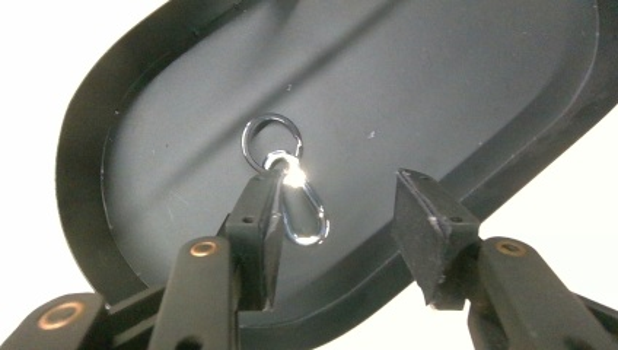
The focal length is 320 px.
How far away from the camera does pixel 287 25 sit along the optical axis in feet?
0.534

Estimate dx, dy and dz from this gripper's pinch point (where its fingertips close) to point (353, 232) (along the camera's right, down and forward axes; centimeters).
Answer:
(1.3, 2.2, 4.7)

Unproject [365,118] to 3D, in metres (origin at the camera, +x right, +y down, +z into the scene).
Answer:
(0.029, -0.029, 0.164)

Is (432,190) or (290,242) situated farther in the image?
(290,242)

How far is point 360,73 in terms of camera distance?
166 millimetres

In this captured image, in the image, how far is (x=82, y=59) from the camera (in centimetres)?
15.3

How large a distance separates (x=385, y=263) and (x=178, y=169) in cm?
11.3

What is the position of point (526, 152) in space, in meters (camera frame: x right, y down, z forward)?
(0.117, -0.012, 0.169)

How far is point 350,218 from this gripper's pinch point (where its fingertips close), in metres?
0.051

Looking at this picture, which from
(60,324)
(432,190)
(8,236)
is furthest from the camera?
(8,236)

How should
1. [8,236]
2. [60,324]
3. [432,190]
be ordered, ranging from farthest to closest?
[8,236], [432,190], [60,324]

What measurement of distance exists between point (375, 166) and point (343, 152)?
0.018 meters

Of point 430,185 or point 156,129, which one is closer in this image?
point 430,185

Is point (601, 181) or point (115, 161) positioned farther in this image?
point (601, 181)

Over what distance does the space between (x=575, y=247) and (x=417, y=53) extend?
137mm

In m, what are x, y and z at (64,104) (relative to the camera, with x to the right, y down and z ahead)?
(-0.118, -0.034, 0.151)

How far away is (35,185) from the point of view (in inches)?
5.83

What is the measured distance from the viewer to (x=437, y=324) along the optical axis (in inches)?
6.39

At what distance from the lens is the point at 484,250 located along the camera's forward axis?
69mm

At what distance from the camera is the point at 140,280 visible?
150mm

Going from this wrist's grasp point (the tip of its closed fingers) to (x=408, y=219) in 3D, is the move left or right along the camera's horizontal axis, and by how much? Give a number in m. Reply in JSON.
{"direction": "right", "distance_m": 0.020}

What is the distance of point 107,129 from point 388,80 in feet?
0.467

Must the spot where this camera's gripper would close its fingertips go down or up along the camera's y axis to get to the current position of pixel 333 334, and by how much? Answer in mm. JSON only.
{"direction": "down", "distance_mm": 61}

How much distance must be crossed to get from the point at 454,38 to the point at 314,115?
89mm

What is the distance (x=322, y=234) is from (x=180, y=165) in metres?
0.078

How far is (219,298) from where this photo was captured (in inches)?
2.24

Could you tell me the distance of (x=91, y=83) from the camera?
129 millimetres
